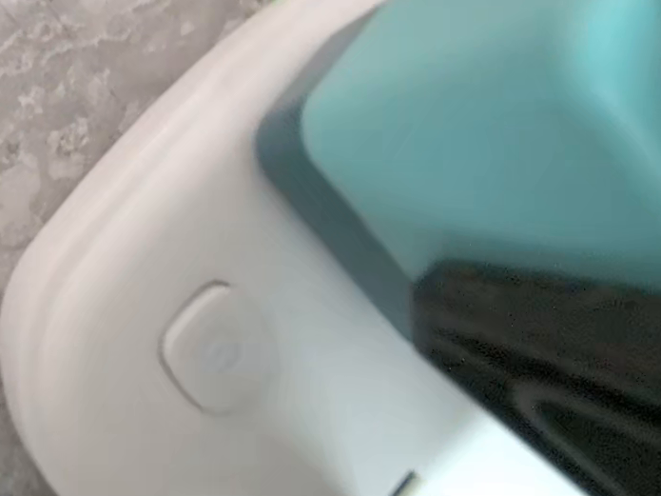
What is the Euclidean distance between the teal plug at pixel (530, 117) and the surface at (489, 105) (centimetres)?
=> approximately 0.3 centimetres
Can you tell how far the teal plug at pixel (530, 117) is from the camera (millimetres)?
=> approximately 60 millimetres
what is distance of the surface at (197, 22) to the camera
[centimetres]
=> approximately 12.6 centimetres
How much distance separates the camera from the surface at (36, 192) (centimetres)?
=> approximately 10.7 centimetres
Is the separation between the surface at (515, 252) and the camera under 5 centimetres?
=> no
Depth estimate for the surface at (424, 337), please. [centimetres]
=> approximately 8.3 centimetres
